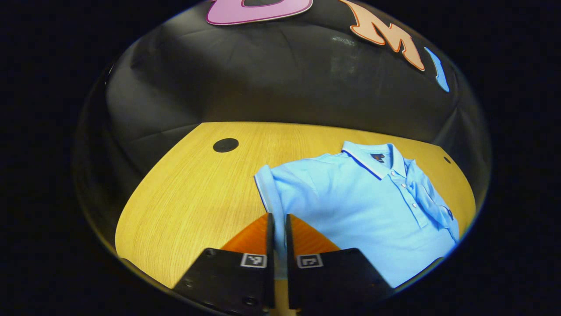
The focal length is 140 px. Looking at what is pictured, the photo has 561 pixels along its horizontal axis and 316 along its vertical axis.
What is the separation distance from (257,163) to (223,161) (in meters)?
0.056

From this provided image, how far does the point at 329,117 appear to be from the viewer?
0.343 metres

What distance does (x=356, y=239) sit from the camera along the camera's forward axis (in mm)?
116

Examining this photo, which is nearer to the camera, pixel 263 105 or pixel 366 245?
pixel 366 245

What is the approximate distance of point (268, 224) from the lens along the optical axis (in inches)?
4.45

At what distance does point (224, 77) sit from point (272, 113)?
169 millimetres

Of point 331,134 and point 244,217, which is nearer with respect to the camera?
point 244,217

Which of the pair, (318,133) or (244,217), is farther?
(318,133)

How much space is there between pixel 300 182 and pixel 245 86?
0.284 m

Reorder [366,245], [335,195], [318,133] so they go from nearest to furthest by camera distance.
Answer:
[366,245] → [335,195] → [318,133]

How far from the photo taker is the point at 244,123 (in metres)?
0.342

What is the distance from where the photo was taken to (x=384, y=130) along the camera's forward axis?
0.352 metres

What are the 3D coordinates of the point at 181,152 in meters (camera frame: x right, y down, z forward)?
(-0.191, -0.020, 0.223)

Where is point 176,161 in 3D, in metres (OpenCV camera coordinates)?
(-0.185, 0.000, 0.200)

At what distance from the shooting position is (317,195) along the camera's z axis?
17.0cm

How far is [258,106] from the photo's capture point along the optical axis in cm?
33.0

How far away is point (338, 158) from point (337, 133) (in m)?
0.130

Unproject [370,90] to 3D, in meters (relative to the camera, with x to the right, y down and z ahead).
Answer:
(0.242, -0.218, 0.270)

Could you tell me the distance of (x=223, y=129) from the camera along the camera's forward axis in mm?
310

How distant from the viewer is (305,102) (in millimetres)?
317

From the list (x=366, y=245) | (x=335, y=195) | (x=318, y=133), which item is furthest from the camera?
(x=318, y=133)

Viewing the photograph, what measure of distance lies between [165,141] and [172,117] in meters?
0.103

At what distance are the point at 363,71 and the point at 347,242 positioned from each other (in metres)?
0.405
